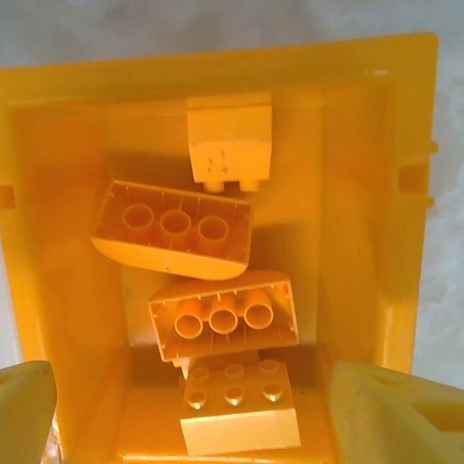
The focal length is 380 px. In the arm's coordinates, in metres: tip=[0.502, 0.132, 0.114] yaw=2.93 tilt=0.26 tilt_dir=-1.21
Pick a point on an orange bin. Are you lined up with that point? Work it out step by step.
Orange bin: at (340, 205)
Where the gripper would land: (214, 284)
Gap right in the picture ≈ 0.048 m
Gap up in the picture ≈ 0.034 m
Picture right, in the arm's axes = (cos(yaw), sin(yaw)) = (cos(2.93), sin(2.93)) = (-0.978, 0.210)
Picture up, in the arm's axes = (-sin(yaw), cos(yaw)) = (-0.210, -0.978)
Move = gap right * picture right + gap up * picture up = 0.048 * (-0.978, 0.210) + 0.034 * (-0.210, -0.978) = (-0.054, -0.023) m
New position = tip + move = (0.502, 0.132) + (-0.054, -0.023) = (0.448, 0.109) m
Length of the move = sqrt((-0.054)^2 + (-0.023)^2) = 0.059 m
Lined up (within 0.02 m)? 0.059 >= 0.02, so no
